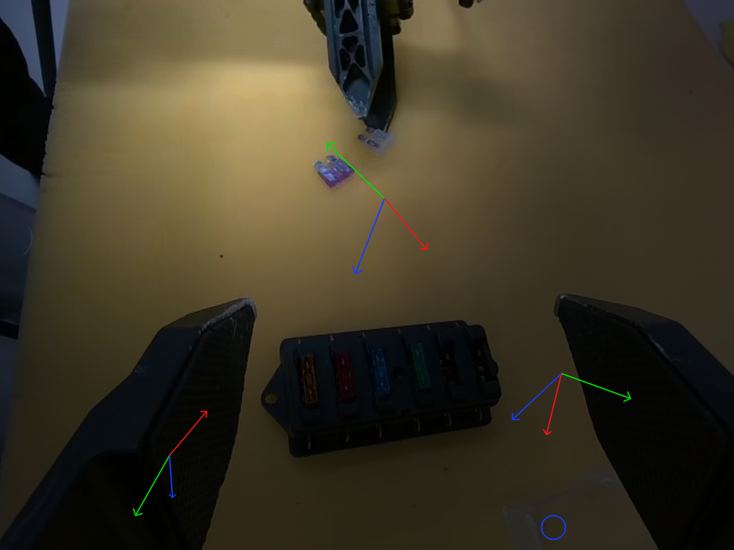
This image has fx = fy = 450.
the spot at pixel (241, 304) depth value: 10.0 centimetres.
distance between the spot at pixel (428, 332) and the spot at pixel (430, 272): 4.9 centimetres.
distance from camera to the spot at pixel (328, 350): 18.5 centimetres.
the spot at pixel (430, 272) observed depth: 23.9 centimetres.
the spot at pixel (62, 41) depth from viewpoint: 25.9 centimetres.
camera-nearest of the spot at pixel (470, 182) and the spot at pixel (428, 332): The spot at pixel (428, 332).
